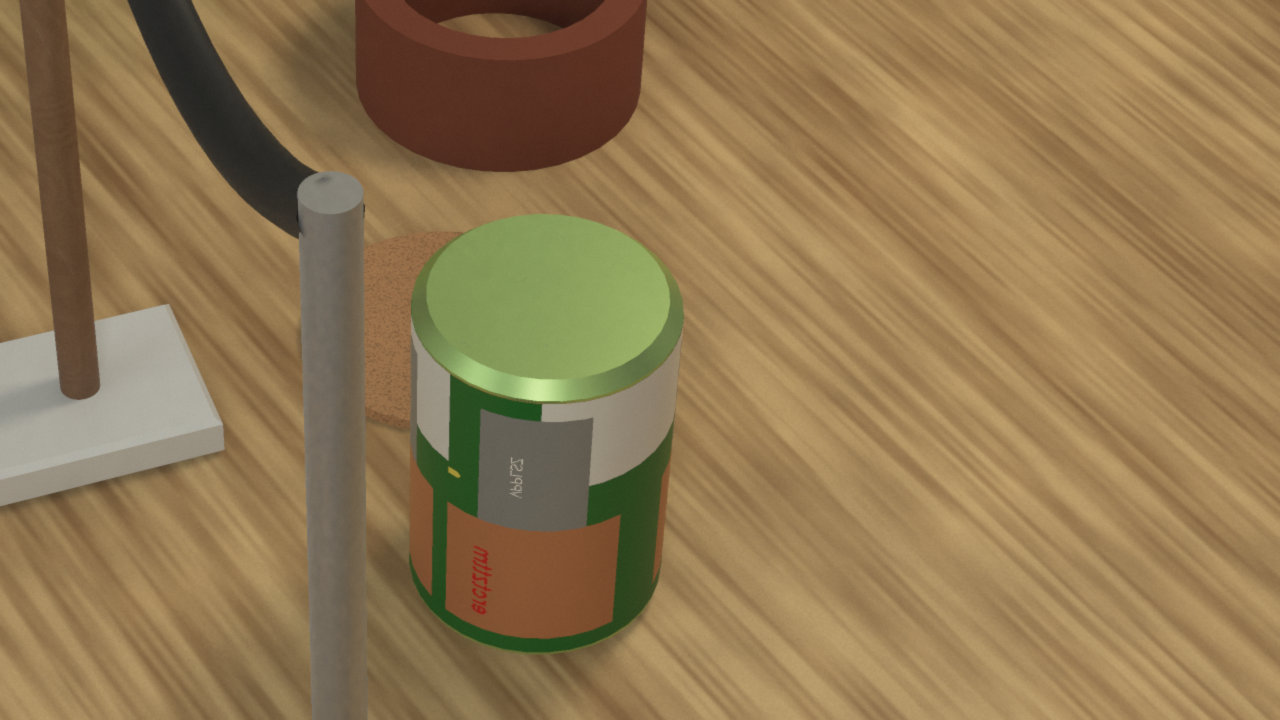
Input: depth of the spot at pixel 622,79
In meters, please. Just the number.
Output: 1.022
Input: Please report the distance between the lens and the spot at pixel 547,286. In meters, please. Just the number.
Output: 0.817
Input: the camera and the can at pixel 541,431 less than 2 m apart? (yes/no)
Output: yes
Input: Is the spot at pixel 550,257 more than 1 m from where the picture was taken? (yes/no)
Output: no
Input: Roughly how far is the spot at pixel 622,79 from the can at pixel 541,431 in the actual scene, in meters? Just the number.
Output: 0.251
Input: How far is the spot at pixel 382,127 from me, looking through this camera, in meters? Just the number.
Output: 1.030
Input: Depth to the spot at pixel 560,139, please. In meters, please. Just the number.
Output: 1.016
